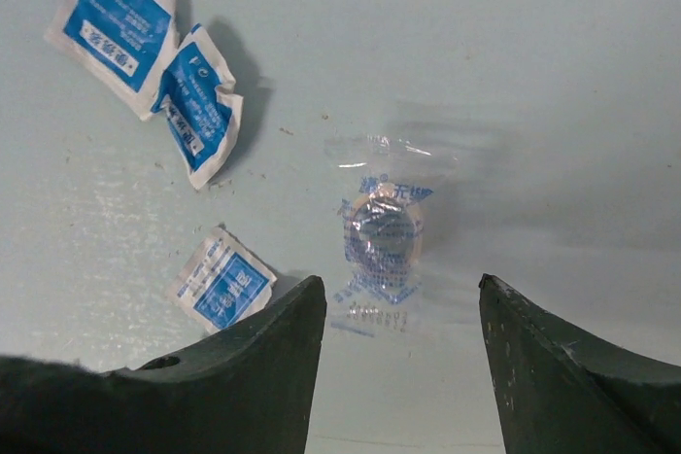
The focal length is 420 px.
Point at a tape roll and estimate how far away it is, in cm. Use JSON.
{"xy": [383, 223], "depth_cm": 17.2}
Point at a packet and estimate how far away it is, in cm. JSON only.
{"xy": [220, 289], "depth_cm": 19.4}
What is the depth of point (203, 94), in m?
0.16
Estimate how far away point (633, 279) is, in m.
0.16
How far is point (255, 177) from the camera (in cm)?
17.5
